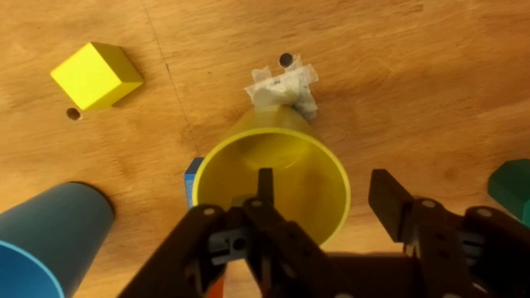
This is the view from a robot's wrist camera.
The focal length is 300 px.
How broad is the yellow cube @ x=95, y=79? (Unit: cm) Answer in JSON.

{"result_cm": 4.3}

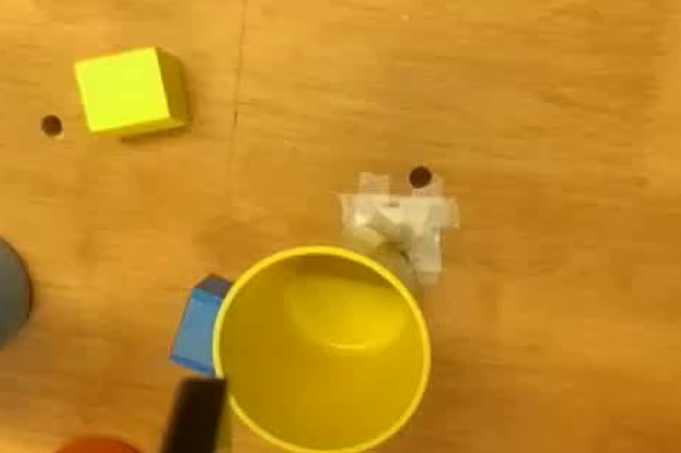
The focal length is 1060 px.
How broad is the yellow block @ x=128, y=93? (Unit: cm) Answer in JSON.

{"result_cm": 4.3}

